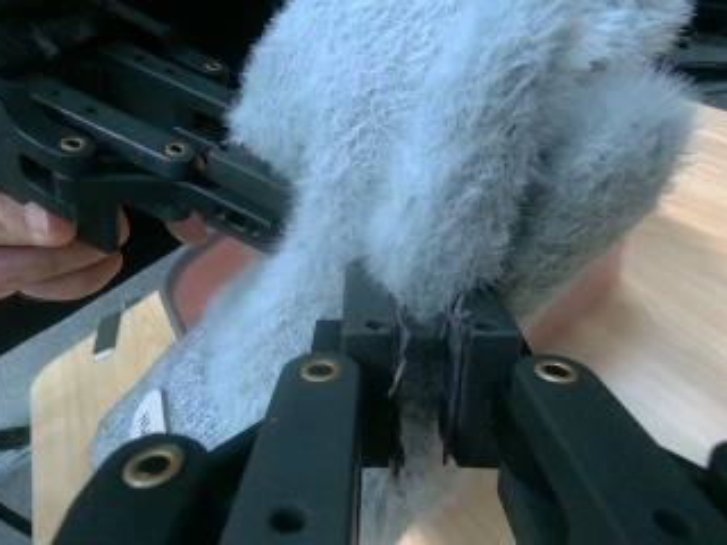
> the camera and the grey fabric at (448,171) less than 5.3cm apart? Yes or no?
No
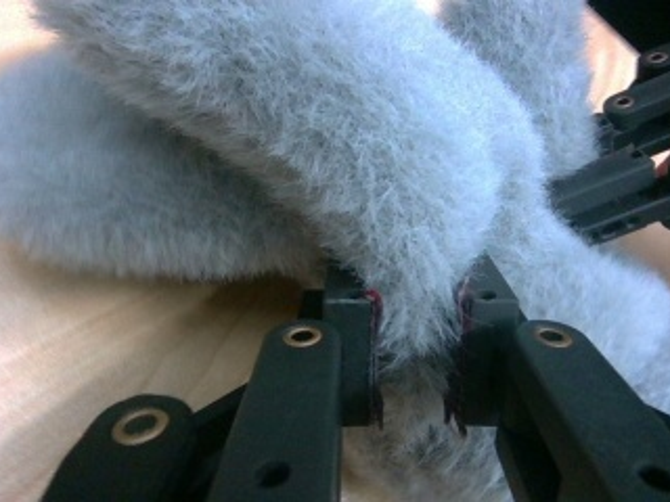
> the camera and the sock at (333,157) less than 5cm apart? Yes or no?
No
